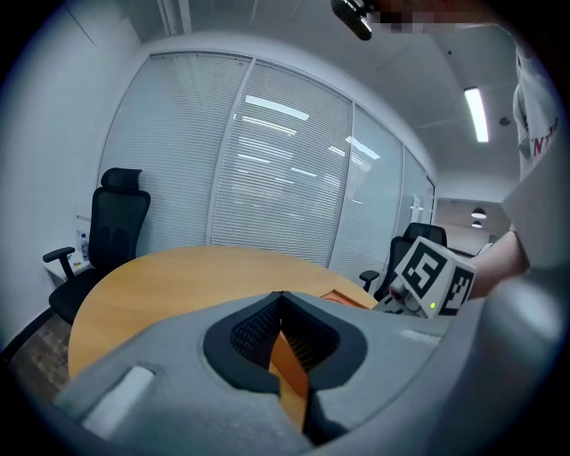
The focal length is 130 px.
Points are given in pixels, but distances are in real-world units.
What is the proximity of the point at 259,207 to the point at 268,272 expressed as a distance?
57.2 centimetres

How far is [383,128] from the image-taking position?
1365 millimetres

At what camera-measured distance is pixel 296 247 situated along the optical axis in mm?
1183

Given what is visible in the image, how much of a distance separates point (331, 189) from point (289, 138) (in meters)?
0.600

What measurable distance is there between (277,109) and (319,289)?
1.357 meters

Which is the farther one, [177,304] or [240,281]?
[240,281]

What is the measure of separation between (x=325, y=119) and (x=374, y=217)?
1.238 m

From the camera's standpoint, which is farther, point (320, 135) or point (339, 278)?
point (320, 135)

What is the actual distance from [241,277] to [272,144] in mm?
990

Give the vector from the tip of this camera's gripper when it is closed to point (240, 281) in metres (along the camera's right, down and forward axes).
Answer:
(-0.172, 0.164, 0.374)

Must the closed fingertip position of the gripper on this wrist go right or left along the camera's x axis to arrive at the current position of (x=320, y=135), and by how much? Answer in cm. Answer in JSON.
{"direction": "right", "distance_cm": 33.4}

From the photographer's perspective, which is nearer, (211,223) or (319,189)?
(211,223)

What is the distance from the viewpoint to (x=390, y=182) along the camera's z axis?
1505 millimetres

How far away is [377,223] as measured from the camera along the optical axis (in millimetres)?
1503

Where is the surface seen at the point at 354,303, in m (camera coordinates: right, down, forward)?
(0.208, 0.226, 0.333)

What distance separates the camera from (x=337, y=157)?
3.885 feet

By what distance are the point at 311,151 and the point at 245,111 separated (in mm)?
653

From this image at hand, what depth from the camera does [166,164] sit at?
769mm

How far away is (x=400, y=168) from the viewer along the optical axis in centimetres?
156.5

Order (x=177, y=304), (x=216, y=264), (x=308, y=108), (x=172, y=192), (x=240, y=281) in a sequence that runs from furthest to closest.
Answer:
(x=308, y=108)
(x=172, y=192)
(x=216, y=264)
(x=240, y=281)
(x=177, y=304)

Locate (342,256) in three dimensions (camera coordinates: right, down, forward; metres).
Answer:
(0.641, 0.341, 1.377)

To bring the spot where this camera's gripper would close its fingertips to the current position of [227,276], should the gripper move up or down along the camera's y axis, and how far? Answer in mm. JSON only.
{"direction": "down", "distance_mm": 151}

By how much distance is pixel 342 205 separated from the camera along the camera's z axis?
1.271m

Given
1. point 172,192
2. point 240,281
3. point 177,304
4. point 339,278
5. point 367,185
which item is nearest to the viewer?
point 177,304

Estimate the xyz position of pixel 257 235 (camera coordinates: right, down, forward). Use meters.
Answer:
(-0.206, 0.079, 1.061)

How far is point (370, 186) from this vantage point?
1.381m

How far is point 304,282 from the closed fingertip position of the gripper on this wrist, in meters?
0.510
